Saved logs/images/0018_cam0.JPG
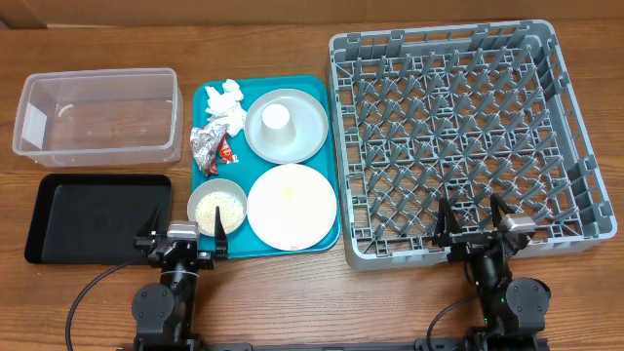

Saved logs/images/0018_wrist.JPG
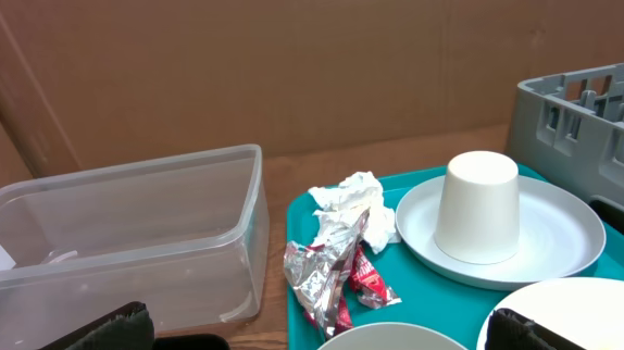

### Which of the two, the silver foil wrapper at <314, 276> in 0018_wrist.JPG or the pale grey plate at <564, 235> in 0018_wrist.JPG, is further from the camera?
the pale grey plate

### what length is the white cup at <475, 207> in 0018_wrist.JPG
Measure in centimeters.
around 10.2 centimetres

